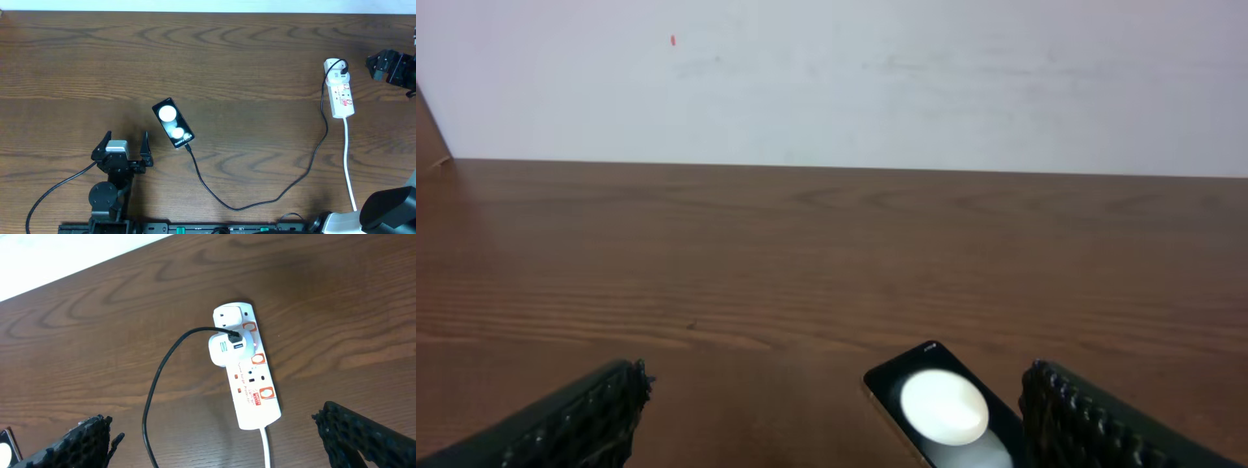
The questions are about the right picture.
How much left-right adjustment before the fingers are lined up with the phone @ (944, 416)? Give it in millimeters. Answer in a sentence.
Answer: That's 69 millimeters right.
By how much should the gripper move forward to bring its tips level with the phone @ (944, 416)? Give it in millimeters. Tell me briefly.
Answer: Approximately 118 millimeters.
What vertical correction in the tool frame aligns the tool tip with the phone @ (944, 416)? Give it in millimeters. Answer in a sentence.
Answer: Shift 147 millimeters down to line up.
